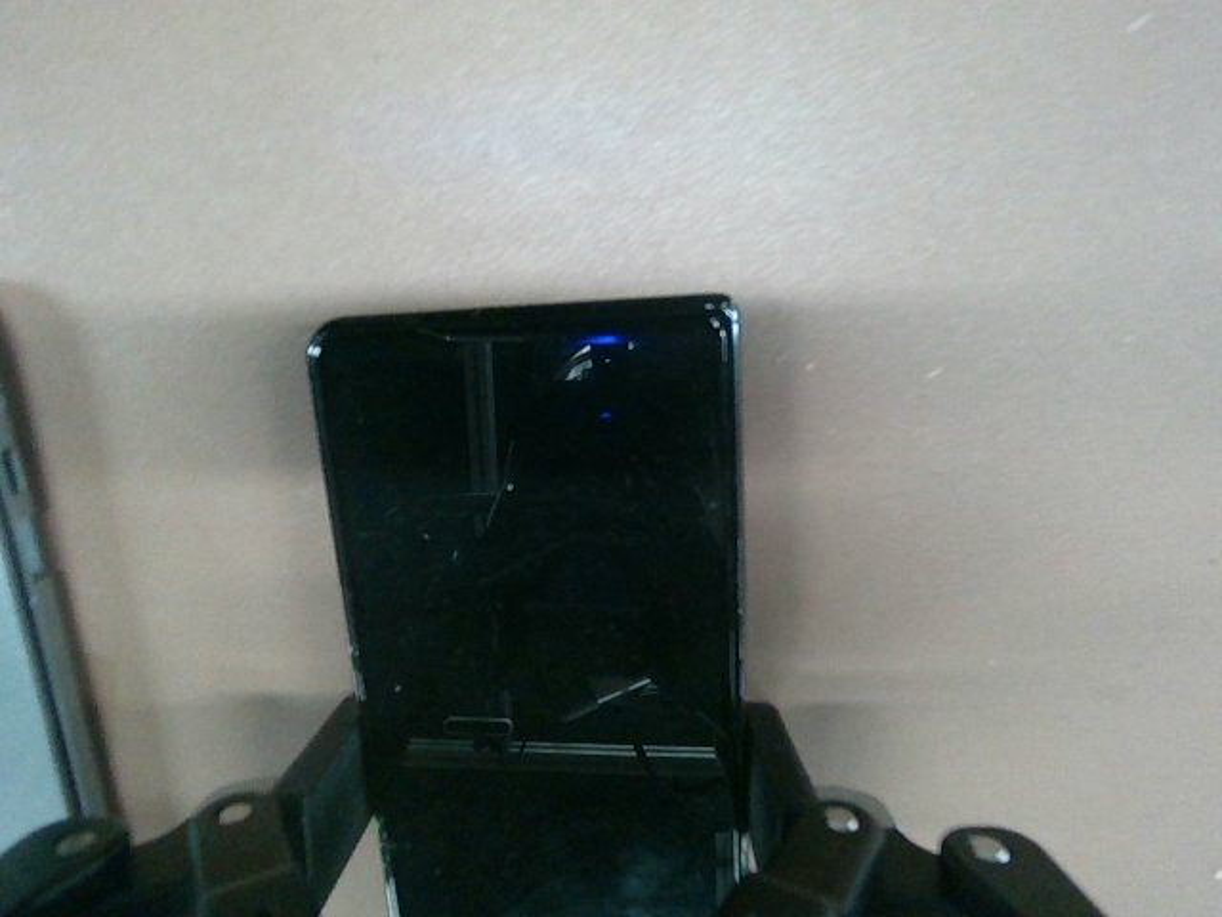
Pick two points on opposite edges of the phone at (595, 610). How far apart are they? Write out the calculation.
Real size ≈ 6.9 cm
Edges: (349, 624), (741, 603)
Apparent size = √((741 - 349)² + (624 - 603)²) = 393 px
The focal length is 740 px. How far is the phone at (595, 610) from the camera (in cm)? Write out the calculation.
Depth = focal length × real size / apparent size = 740 × 6.9 / 393 = 13.0 cm
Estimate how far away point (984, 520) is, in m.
0.138
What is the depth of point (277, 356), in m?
0.131
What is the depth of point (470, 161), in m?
0.123
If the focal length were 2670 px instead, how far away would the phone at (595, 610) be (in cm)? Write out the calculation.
Depth = focal length × real size / apparent size = 2670 × 6.9 / 393 = 46.9 cm
